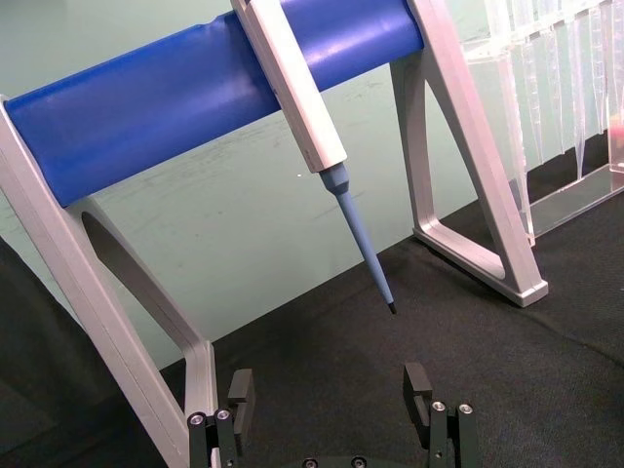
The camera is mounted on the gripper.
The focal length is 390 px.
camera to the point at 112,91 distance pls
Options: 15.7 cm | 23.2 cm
23.2 cm
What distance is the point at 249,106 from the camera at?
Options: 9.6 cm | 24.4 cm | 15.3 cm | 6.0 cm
24.4 cm
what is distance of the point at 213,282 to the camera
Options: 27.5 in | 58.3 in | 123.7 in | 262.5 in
27.5 in
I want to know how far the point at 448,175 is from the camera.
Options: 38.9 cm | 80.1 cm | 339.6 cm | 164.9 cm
80.1 cm
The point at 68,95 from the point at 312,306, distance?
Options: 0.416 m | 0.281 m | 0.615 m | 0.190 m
0.281 m
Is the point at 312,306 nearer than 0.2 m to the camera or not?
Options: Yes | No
No
